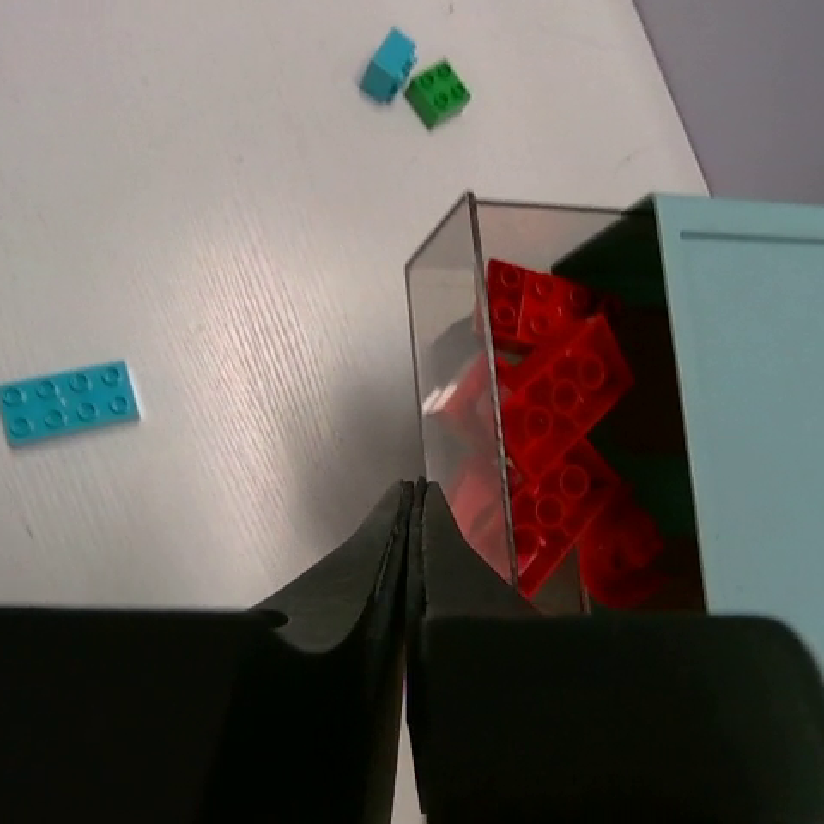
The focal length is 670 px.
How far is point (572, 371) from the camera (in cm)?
25.6
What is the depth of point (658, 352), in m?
0.266
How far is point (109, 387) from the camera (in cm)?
36.6
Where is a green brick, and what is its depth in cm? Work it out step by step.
Position in the image: (436, 93)
Endpoints: (414, 109), (458, 80)
Size in pixels = √((458 − 414)² + (109 − 80)²) = 53 px
Actual size ≈ 3.7 cm
Depth = focal length × actual size / size in pixels = 670 × 3.7 / 53 = 46.8 cm
